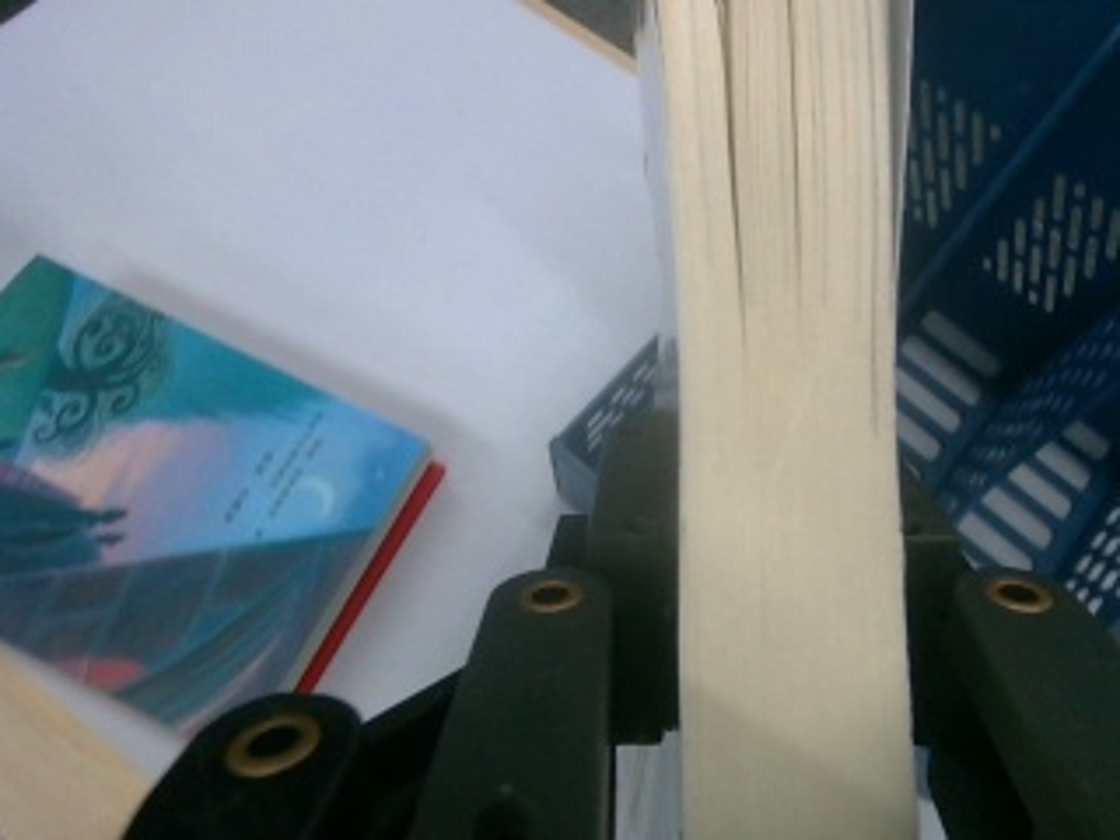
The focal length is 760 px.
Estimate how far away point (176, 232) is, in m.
0.465
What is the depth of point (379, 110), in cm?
50.7
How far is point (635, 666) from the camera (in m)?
0.079
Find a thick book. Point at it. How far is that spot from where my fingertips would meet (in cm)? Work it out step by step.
Where the fingertips would meet: pixel (727, 465), depth ≈ 11.2 cm
Thick book: pixel (176, 502), depth ≈ 37.0 cm
Forward = object depth - fingertip depth = 37.0 - 11.2 = 25.8 cm
Right of the fingertips ≈ -24.9 cm
Down from the fingertips ≈ 3.3 cm
Straight-line distance = √(forward² + right² + down²) = √(25.8² + (-24.9)² + 3.3²) = 36.0 cm
